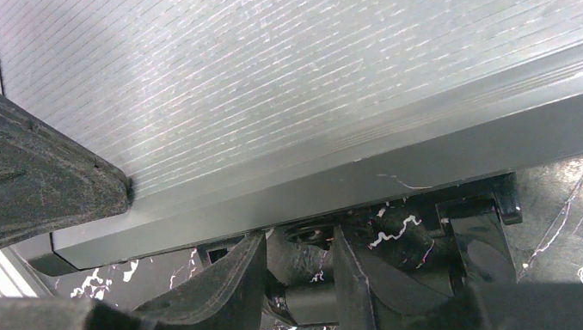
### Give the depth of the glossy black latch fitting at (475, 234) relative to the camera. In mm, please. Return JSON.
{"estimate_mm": 139}

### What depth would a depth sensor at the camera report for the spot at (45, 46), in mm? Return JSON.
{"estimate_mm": 180}

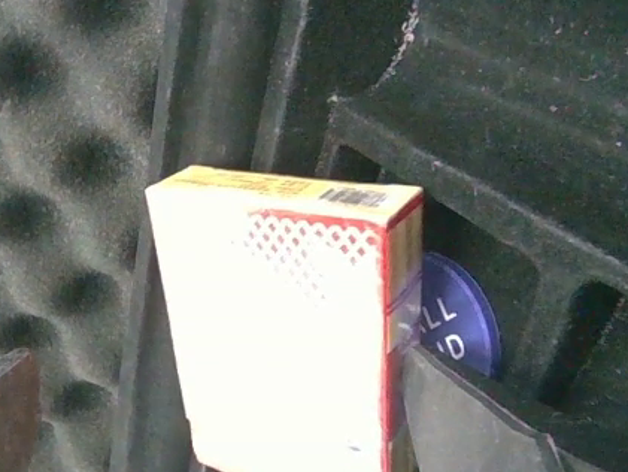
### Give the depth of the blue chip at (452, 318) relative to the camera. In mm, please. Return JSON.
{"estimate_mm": 166}

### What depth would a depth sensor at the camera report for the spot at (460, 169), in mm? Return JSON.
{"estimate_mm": 146}

